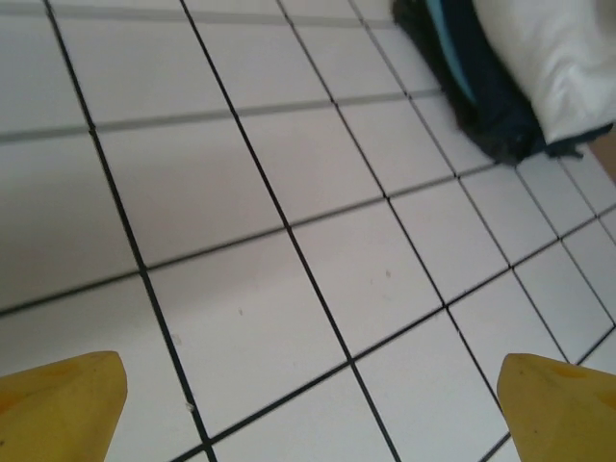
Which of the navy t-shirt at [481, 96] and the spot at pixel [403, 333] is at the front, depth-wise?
spot at pixel [403, 333]
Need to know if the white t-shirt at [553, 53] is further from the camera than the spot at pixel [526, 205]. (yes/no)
No.
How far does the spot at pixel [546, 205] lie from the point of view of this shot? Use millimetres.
420
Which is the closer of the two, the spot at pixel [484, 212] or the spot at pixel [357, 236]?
spot at pixel [357, 236]
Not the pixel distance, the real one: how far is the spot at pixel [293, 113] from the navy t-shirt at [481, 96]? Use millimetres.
198
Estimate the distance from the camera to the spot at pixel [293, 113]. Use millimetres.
318
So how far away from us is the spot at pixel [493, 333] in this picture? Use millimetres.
309
